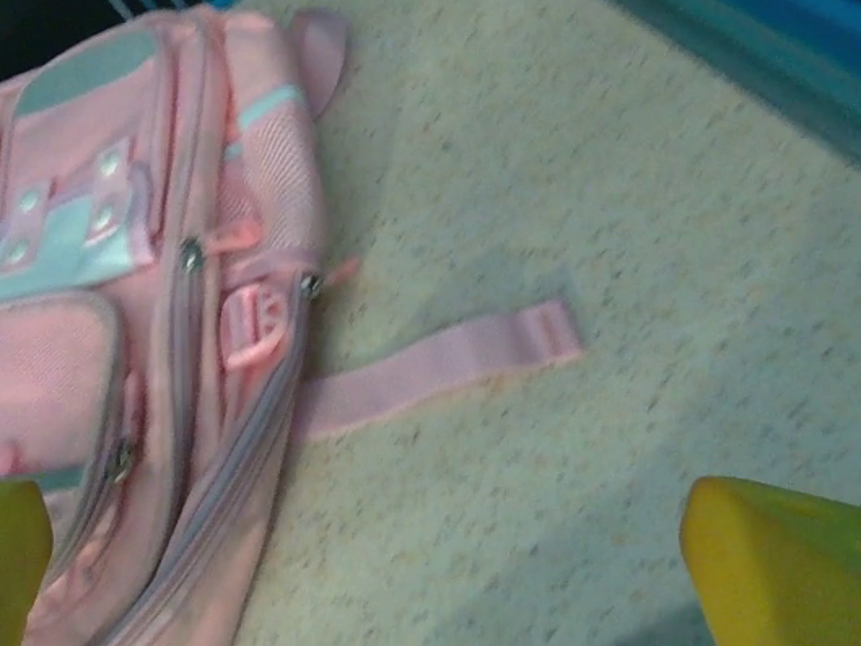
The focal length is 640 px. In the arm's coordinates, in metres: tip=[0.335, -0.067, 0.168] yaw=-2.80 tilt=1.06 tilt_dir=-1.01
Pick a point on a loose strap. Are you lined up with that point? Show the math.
Loose strap: at (440, 360)
Spot straight below the gripper: (531, 603)
Gap right in the image ≈ -0.023 m
Gap up in the image ≈ 0.092 m
Image right, in the arm's axes = (cos(yaw), sin(yaw)) = (cos(-2.80), sin(-2.80)) = (-0.942, -0.335)
Image up, in the arm's axes = (-sin(yaw), cos(yaw)) = (0.335, -0.942)
Move = gap right × image right + gap up × image up = -0.023 × (-0.942, -0.335) + 0.092 × (0.335, -0.942) = (0.052, -0.079) m
New position = tip + move = (0.335, -0.067) + (0.052, -0.079) = (0.387, -0.146) m
Distance to move = √(0.052² + (-0.079)²) = 0.095 m
Lined up (within 0.02 m)? 0.095 ≥ 0.02, so no
